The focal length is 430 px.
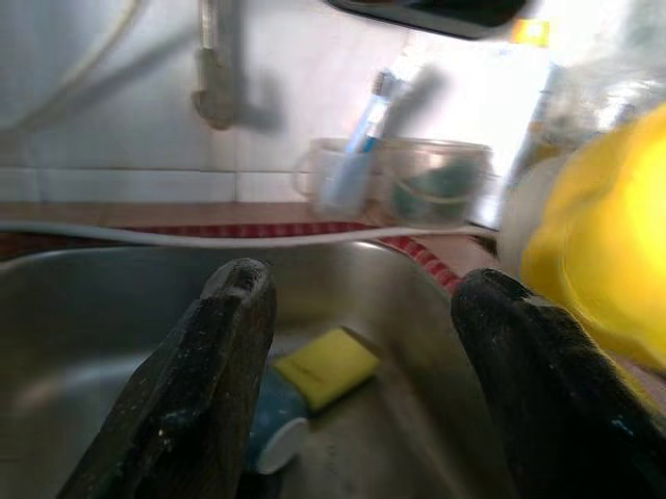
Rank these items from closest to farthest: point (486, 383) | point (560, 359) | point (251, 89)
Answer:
point (560, 359), point (486, 383), point (251, 89)

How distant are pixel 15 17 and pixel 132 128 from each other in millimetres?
117

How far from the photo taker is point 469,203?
470 millimetres

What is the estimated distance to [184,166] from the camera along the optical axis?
0.449 metres

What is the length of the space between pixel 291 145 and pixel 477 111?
0.715 feet

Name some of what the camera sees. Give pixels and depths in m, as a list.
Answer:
- mug (277, 431): 0.333 m

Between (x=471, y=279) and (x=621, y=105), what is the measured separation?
1.771ft

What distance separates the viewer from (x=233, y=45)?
1.350 ft

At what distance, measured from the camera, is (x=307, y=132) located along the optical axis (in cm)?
47.8

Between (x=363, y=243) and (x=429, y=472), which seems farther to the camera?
(x=363, y=243)

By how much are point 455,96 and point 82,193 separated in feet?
1.436

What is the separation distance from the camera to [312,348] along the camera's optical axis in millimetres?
465

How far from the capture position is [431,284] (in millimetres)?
404

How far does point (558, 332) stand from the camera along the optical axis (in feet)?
0.228

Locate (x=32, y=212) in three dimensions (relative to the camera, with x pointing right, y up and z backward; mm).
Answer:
(-287, 35, -393)

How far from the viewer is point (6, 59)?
35.5 centimetres

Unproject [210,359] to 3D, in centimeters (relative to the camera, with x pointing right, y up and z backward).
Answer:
(-1.9, -1.7, -6.4)

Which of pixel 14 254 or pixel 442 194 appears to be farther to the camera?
pixel 442 194
